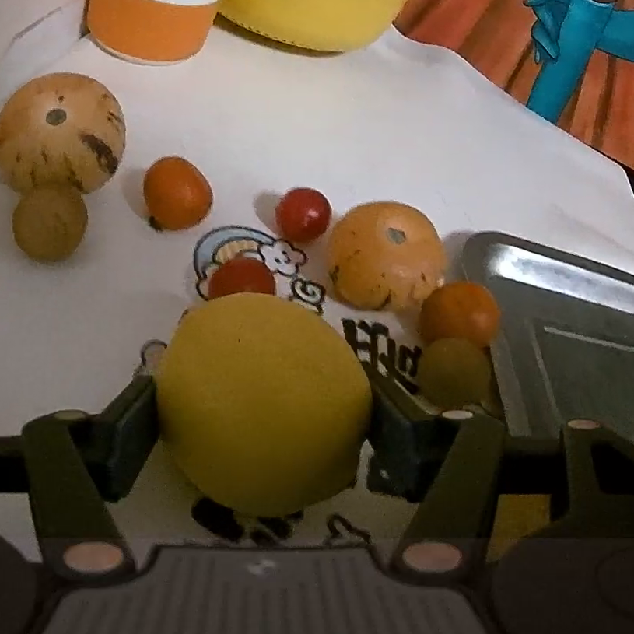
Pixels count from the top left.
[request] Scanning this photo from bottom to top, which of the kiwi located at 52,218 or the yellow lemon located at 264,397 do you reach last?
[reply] the kiwi
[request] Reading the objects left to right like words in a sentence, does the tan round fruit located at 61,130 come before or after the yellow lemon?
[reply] before
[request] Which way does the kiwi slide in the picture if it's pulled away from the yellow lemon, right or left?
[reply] left
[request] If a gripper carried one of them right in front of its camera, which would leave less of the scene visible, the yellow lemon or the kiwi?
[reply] the yellow lemon
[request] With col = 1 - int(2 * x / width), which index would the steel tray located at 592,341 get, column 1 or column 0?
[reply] column 0
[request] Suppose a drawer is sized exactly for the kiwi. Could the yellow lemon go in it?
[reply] no
